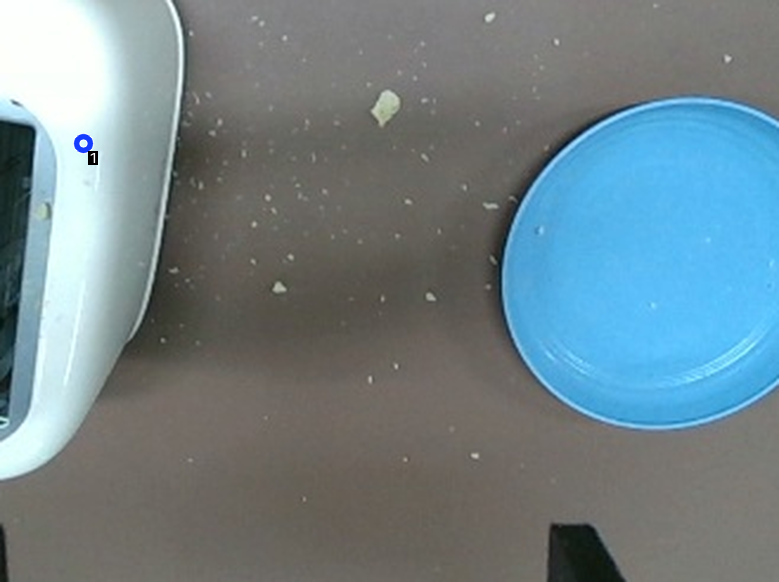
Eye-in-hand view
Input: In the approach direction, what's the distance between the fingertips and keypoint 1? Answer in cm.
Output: The fingertips would come level with keypoint 1 after a forward move of 19.4cm.
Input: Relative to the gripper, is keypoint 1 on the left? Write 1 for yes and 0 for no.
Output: 1
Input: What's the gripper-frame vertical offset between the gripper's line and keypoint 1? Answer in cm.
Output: The gripper-frame vertical offset from the gripper line to keypoint 1 comes out to 6.6cm up.
